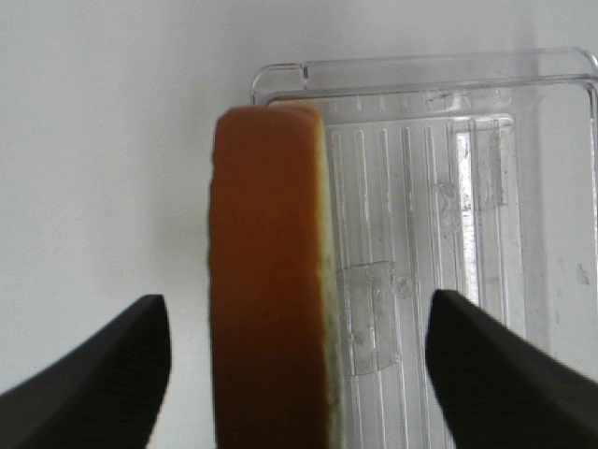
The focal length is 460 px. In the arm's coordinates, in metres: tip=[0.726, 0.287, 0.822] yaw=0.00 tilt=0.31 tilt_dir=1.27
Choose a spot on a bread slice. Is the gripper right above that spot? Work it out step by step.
Bread slice: pixel (266, 282)
Spot straight below the gripper: (296, 325)
Error right in the image ~ -0.010 m
Error up in the image ~ 0.021 m
Image right, in the arm's axes = (cos(yaw), sin(yaw)) = (cos(0.00), sin(0.00)) = (1.000, 0.000)
Image up, in the arm's axes = (-sin(yaw), cos(yaw)) = (0.000, 1.000)
Move = error right * image right + error up * image up = -0.010 * (1.000, 0.000) + 0.021 * (0.000, 1.000) = (-0.010, 0.021) m
Goal = tip + move = (0.726, 0.287) + (-0.010, 0.021) = (0.716, 0.308) m
Length of the move = sqrt((-0.010)**2 + 0.021**2) = 0.023 m
Lined up (within 0.02 m)? 0.023 >= 0.02, so no
